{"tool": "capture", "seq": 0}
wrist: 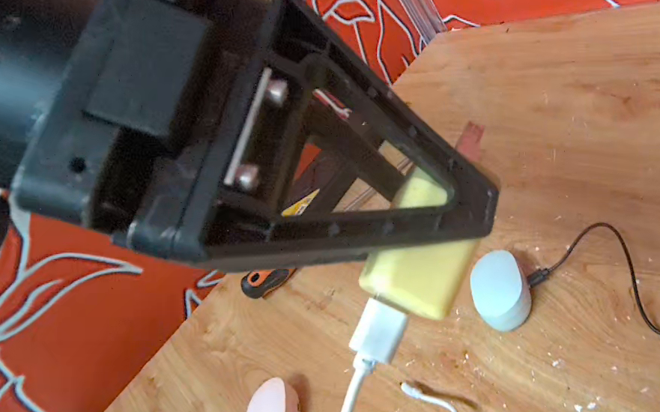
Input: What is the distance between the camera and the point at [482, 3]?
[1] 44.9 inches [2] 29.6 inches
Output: 2
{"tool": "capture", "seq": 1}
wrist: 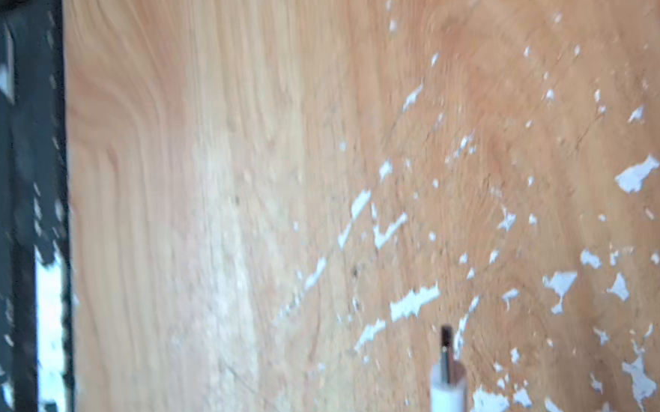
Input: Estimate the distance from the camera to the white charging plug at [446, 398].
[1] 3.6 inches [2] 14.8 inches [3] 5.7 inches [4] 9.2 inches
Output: 1
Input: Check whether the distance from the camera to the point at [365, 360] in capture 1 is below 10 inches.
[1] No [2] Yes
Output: 2
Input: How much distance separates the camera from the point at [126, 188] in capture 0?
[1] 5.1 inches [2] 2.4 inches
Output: 1
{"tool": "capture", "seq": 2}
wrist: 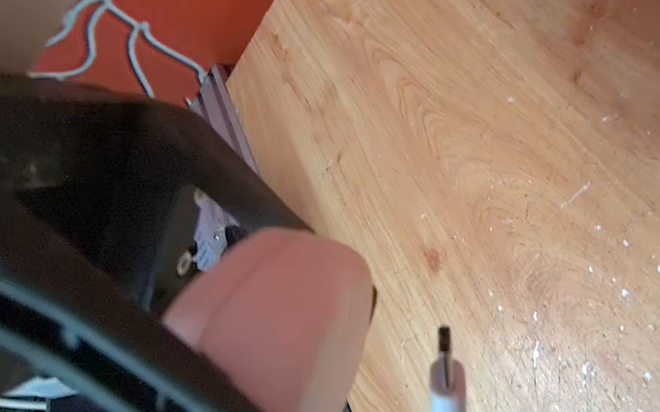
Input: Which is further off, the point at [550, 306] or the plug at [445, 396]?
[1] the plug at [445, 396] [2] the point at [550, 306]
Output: 2
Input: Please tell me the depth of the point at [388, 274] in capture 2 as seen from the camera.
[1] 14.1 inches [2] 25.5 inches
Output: 1
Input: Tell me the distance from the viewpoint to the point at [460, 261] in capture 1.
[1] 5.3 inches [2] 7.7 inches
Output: 2
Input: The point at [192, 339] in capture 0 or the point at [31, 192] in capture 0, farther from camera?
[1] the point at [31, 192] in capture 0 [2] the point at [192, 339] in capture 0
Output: 2
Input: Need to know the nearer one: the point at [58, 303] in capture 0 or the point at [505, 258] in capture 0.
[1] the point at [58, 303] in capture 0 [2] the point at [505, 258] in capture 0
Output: 2
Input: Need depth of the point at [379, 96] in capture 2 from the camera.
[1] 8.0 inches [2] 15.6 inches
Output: 2
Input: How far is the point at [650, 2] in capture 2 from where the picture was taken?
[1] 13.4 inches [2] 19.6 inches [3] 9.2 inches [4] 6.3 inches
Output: 3
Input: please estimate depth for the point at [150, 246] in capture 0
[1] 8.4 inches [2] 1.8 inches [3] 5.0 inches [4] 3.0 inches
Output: 3
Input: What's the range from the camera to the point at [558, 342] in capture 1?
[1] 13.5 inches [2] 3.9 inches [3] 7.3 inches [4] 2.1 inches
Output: 3
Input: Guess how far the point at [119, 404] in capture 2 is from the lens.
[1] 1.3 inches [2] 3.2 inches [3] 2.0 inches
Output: 2
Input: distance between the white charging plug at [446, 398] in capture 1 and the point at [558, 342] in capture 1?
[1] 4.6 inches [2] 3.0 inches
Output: 1
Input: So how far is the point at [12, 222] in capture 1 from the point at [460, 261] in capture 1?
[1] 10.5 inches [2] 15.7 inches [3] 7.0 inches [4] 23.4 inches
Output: 3
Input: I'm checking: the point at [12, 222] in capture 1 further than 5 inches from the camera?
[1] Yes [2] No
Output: 1
